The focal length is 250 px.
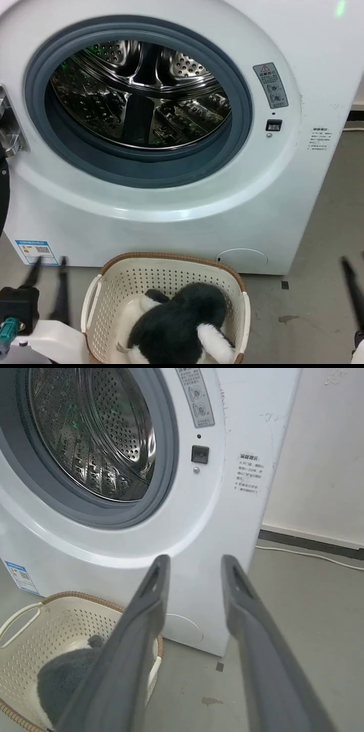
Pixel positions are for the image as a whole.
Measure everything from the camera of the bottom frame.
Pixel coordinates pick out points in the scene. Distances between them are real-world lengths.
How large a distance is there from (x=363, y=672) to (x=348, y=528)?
0.464m

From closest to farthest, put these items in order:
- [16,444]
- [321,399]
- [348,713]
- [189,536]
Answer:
[189,536] < [16,444] < [348,713] < [321,399]

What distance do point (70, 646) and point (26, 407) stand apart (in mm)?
529

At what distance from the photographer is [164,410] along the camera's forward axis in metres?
0.304

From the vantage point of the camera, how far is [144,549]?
464mm

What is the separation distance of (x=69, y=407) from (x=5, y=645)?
1.568 feet

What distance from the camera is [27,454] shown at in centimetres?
46.4

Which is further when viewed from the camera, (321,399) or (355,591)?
(355,591)

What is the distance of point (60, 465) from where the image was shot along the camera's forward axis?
1.733 feet

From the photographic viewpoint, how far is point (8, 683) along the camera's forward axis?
0.475m

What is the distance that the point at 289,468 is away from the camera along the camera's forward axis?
0.781 metres

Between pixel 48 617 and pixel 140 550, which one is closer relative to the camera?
pixel 140 550

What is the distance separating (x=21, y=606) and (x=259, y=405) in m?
0.777

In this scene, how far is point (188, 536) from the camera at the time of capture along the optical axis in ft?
1.308

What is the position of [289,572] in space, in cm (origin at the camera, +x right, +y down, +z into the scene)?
(36.3, 7.5, 82.2)

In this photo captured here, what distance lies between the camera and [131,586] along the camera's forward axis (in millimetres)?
515

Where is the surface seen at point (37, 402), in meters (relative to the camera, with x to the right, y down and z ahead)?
(-0.274, -0.280, 0.462)
